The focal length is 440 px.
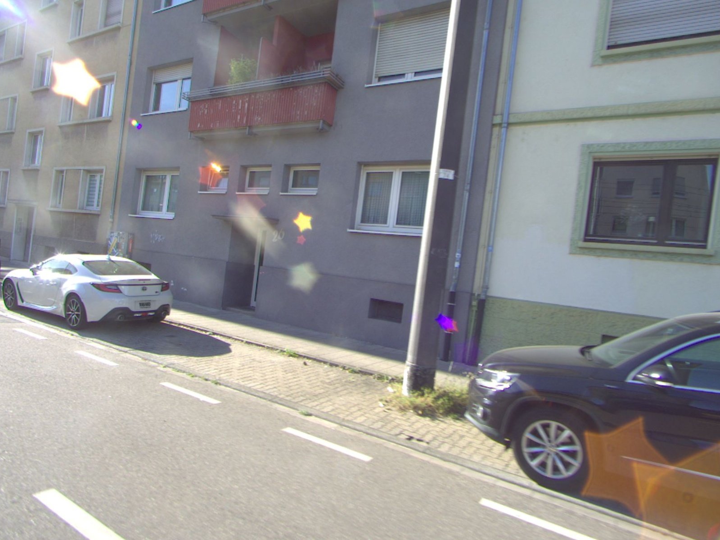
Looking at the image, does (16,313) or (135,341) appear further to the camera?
(16,313)

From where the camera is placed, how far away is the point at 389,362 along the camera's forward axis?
785 centimetres

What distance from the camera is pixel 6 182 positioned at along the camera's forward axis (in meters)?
19.2

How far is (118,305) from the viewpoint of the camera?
794 cm

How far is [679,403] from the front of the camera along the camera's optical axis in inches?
132

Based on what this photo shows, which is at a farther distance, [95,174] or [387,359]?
[95,174]

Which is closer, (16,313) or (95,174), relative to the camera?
(16,313)

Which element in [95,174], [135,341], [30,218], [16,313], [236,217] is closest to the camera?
[135,341]

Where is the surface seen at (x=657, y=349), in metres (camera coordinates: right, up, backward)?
(2.40, -0.62, -3.60)

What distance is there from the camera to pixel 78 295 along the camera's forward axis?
7901mm

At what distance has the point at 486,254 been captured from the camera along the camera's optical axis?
8.44 m

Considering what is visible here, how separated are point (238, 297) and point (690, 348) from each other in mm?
10602

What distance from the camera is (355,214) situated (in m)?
10.1

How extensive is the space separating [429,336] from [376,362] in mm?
2204

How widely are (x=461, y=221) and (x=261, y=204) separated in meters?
5.24

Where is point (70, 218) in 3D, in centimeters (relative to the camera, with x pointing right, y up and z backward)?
(-1066, 184, -1630)

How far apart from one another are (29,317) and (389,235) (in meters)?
7.54

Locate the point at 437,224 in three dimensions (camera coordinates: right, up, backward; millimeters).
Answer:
(1001, 559, -5774)

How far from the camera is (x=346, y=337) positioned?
31.7 feet

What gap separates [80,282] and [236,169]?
16.7 feet

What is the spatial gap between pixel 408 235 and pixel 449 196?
3700mm

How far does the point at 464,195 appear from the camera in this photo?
866cm

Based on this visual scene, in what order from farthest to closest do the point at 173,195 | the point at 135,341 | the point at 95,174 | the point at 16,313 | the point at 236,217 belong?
the point at 95,174, the point at 173,195, the point at 236,217, the point at 16,313, the point at 135,341
